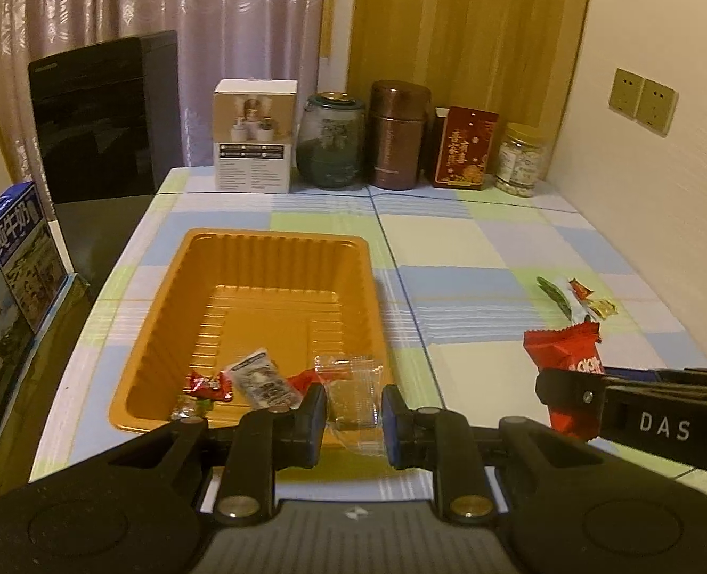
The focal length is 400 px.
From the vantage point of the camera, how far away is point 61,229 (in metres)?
0.84

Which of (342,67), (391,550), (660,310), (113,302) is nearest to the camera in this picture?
(391,550)

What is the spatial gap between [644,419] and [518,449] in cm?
6.0

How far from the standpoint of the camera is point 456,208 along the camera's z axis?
2.291 ft

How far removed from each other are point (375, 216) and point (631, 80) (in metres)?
0.58

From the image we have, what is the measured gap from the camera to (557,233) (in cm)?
67.3

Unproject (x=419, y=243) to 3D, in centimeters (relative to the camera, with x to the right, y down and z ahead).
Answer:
(10.0, -6.7, 60.0)

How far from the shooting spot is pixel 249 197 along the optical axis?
65.9cm

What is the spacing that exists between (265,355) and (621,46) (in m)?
0.84

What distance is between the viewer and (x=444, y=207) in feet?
2.29

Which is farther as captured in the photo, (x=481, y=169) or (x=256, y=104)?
(x=481, y=169)

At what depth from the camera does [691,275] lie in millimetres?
476

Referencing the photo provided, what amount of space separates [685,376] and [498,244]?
48.9cm

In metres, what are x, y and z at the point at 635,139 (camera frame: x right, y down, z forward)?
(0.532, -0.283, 0.575)

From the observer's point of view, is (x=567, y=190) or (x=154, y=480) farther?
(x=567, y=190)

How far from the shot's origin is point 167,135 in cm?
88.4

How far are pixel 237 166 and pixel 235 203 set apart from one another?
2.49 inches

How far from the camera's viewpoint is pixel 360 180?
757mm

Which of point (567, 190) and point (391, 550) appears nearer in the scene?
point (391, 550)

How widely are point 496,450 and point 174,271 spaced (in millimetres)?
368

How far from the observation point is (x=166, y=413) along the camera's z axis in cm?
30.6

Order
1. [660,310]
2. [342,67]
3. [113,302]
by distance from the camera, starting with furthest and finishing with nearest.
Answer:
1. [342,67]
2. [660,310]
3. [113,302]

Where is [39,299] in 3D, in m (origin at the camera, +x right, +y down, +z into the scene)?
(-0.723, 0.024, 0.705)
